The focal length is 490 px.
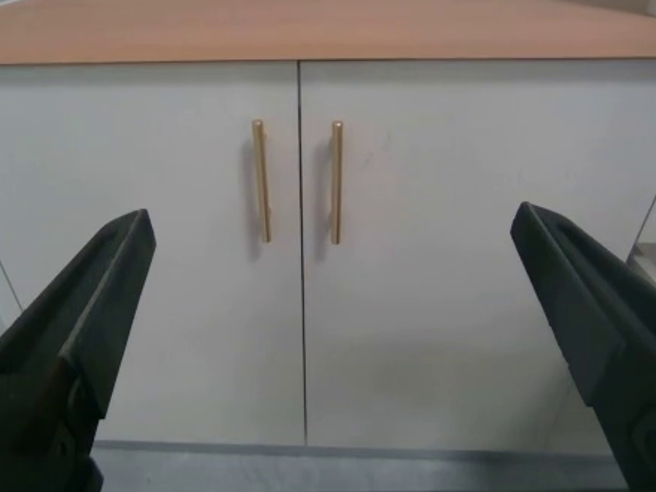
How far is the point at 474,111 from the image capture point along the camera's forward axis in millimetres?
474

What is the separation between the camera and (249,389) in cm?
72.3

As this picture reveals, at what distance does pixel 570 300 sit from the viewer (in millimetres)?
105

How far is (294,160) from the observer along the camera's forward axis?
503mm

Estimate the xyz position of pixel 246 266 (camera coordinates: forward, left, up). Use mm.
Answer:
(585, 99, -24)

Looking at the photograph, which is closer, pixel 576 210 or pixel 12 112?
pixel 12 112

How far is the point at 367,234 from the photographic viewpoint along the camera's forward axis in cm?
55.9

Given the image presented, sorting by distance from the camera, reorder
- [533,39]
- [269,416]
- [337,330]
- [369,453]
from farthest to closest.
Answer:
[369,453], [269,416], [337,330], [533,39]

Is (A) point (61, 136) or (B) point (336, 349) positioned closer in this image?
(A) point (61, 136)

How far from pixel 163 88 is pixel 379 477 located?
2.460 feet

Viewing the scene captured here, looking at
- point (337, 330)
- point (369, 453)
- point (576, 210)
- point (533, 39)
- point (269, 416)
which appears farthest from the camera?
point (369, 453)

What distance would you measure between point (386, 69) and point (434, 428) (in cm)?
57.2

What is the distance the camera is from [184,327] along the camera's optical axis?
64.5 cm

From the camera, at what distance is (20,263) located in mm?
581

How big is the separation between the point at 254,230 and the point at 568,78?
0.348 m

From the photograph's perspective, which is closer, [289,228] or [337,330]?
[289,228]

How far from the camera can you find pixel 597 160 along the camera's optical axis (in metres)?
0.508

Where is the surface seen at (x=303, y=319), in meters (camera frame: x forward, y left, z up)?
(0.639, 0.033, -0.097)

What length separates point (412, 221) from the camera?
0.549m

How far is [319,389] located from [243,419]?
0.144 metres

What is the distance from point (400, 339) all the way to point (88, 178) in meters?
0.434

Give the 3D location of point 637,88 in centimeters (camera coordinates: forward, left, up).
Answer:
(46.4, -28.7, 14.6)

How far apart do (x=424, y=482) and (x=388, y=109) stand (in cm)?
68.7
